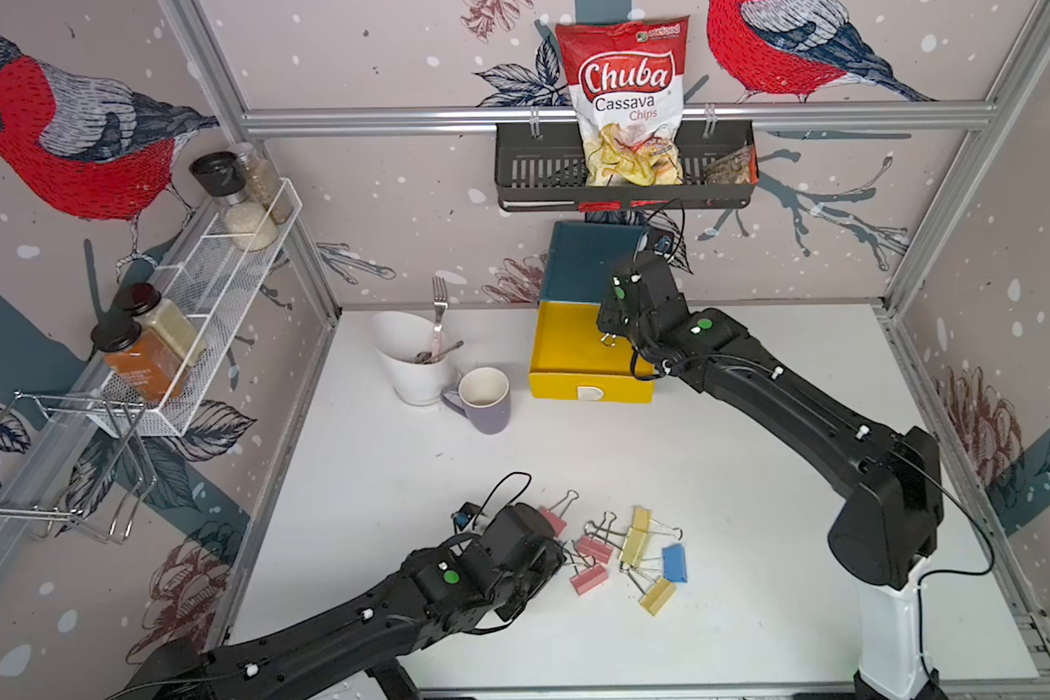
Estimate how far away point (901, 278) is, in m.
1.209
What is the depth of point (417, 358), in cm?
109.9
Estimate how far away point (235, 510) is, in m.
0.958
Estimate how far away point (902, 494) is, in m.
0.550
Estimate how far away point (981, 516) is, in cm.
97.9
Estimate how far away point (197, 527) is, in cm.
87.3
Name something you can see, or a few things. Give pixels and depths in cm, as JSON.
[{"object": "pink binder clip", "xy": [582, 581], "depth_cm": 86.1}, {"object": "metal fork", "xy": [439, 288], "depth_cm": 104.0}, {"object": "small clear spice jar", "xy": [266, 189], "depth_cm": 87.4}, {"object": "black lid spice jar", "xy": [248, 225], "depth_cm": 84.2}, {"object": "white wire spice shelf", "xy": [221, 258], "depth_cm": 86.5}, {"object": "purple mug", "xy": [483, 393], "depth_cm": 101.5}]
